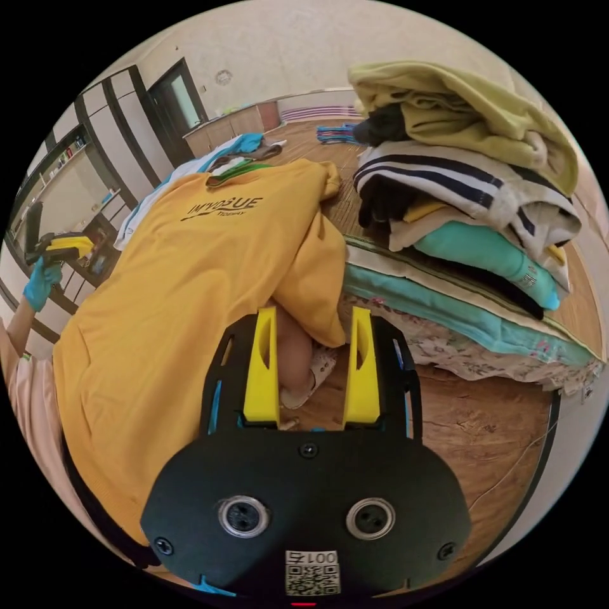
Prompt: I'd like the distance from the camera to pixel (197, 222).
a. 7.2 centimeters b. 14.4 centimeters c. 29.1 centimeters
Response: c

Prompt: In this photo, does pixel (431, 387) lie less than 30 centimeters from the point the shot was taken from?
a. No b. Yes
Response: a

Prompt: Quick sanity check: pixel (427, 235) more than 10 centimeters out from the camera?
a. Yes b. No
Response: a

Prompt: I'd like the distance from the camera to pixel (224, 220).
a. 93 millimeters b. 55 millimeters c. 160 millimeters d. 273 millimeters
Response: d

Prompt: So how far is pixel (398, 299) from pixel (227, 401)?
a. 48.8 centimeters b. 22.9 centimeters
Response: b

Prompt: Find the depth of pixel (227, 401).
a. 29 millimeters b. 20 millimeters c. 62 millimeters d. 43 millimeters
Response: c

